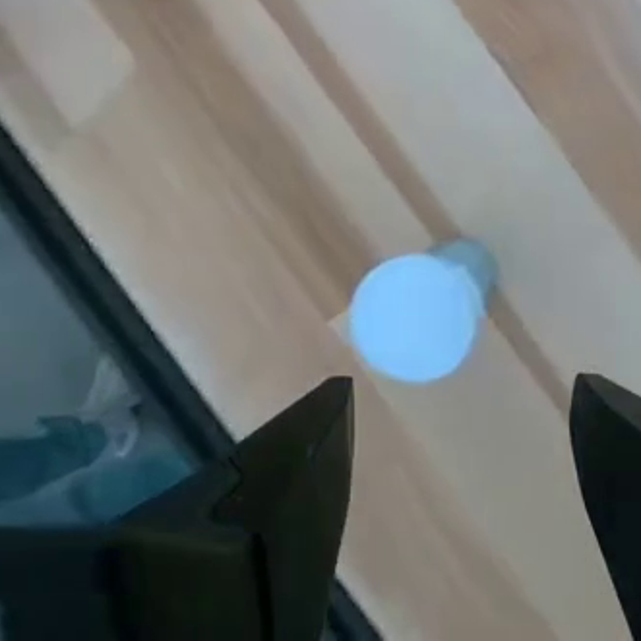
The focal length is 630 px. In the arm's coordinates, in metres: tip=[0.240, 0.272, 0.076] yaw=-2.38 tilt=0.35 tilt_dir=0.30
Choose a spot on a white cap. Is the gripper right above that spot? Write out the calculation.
White cap: at (415, 316)
Where the gripper would land: (530, 303)
Offset right in the picture ~ -0.014 m
Offset up in the picture ~ 0.010 m (as if seen from straight overhead; perspective puts the point's pixel below the landing spot)
Picture right, in the arm's axes = (cos(yaw), sin(yaw)) = (cos(-2.38), sin(-2.38)) = (-0.724, -0.690)
Picture up, in the arm's axes = (-sin(yaw), cos(yaw)) = (0.690, -0.724)
Move = offset right * picture right + offset up * picture up = -0.014 * (-0.724, -0.690) + 0.010 * (0.690, -0.724) = (0.017, 0.002) m
Target = tip + move = (0.240, 0.272) + (0.017, 0.002) = (0.257, 0.274) m
Length of the move = sqrt(0.017**2 + 0.002**2) = 0.017 m
Lined up (within 0.02 m)? 0.017 < 0.02, so yes
